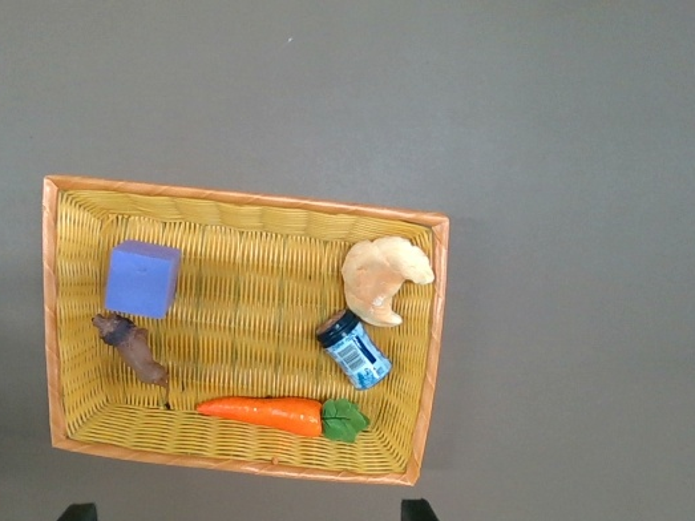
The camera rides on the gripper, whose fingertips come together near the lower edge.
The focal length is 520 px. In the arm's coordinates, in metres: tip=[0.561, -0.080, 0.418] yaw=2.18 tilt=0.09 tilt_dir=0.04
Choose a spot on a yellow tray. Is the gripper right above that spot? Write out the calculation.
Yellow tray: at (72, 200)
Where the gripper would land: (290, 304)
Gap right in the image ≈ -0.212 m
Gap up in the image ≈ 0.114 m
Image right, in the arm's axes = (cos(yaw), sin(yaw)) = (cos(2.18), sin(2.18)) = (-0.572, 0.820)
Image up, in the arm's axes = (-sin(yaw), cos(yaw)) = (-0.820, -0.572)
Move = gap right * image right + gap up * image up = -0.212 * (-0.572, 0.820) + 0.114 * (-0.820, -0.572) = (0.028, -0.239) m
New position = tip + move = (0.561, -0.080) + (0.028, -0.239) = (0.589, -0.319) m
Length of the move = sqrt(0.028^2 + (-0.239)^2) = 0.241 m
Lined up (within 0.02 m)? 0.241 >= 0.02, so no
